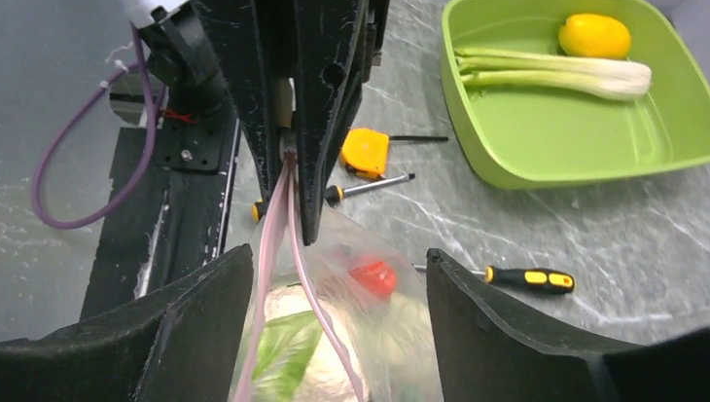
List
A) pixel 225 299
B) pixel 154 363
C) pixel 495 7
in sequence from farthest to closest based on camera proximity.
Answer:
pixel 495 7, pixel 225 299, pixel 154 363

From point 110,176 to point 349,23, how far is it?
16.63 inches

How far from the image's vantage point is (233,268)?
0.418 feet

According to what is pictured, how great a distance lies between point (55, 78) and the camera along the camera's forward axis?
492mm

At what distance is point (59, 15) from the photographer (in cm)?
52.7

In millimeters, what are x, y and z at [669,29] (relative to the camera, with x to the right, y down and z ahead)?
(442, -240, 590)

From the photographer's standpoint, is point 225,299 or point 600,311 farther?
point 600,311

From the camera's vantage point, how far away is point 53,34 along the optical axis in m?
0.515

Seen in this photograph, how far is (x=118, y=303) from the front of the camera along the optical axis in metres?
0.411

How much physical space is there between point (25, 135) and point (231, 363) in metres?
0.484

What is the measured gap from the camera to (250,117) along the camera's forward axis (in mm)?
158

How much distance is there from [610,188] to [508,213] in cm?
16.3

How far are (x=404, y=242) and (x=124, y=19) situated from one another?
0.455 metres

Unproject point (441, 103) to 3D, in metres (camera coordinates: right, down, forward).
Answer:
(0.117, -0.132, 0.576)

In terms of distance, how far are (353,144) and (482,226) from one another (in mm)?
186

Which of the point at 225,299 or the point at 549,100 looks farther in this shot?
the point at 549,100

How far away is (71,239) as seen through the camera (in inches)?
16.82

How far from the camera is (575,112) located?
603 millimetres

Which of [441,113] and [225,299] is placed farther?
[441,113]

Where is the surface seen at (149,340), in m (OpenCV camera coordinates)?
(-0.038, 0.025, 0.076)

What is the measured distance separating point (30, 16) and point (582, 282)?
2.472ft

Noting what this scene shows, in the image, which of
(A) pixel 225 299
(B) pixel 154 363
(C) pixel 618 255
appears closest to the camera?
(B) pixel 154 363

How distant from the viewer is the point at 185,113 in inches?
19.21
